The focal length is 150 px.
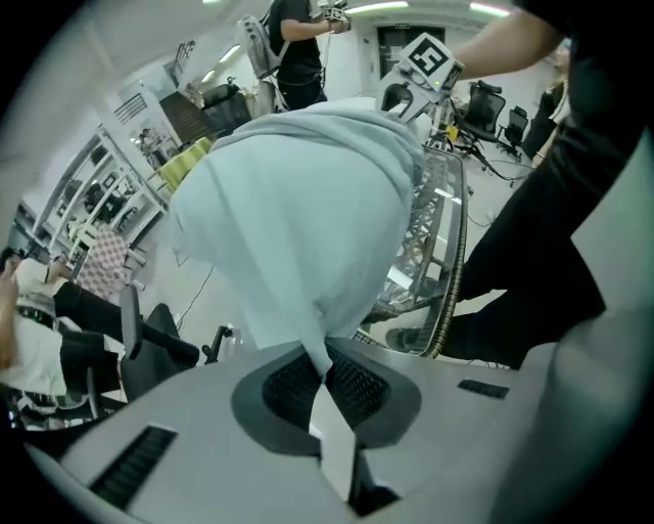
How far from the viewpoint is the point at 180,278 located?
45.20 inches

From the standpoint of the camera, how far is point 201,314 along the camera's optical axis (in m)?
0.955

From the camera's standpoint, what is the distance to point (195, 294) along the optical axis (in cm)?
104.6

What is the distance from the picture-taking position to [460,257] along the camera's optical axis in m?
0.199

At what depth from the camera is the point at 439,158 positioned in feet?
1.184

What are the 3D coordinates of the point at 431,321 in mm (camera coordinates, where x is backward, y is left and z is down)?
(-172, -144, 79)

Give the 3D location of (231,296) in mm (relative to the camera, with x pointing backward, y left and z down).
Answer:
(-1006, 665, 248)

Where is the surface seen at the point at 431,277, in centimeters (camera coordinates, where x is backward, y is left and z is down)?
(-21.0, -16.9, 2.5)

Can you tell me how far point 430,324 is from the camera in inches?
6.69

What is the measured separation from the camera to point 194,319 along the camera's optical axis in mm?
939

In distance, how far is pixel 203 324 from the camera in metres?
0.915

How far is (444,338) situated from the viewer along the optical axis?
0.502ft
